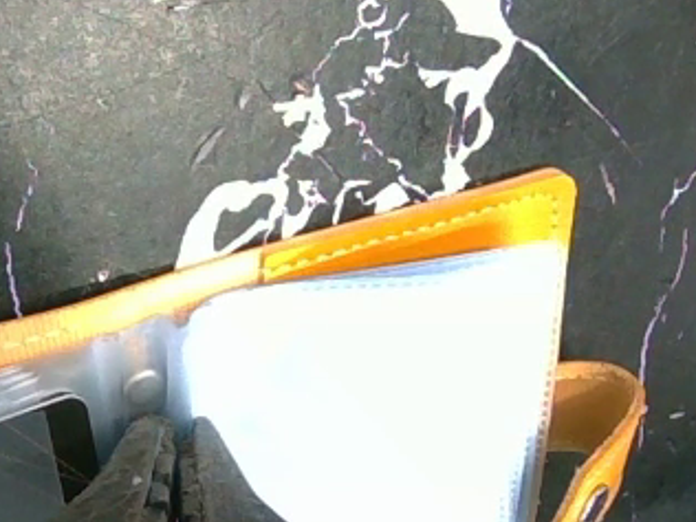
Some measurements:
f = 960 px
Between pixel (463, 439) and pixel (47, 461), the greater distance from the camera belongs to pixel (463, 439).
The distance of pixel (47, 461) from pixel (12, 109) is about 54 millimeters.
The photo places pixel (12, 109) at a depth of 114 millimeters.
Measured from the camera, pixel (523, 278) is 166 millimeters away.
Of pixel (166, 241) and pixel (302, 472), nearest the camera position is pixel (166, 241).
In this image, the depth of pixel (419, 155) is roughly 151 millimeters.
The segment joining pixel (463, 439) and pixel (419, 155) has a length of 54 millimeters.
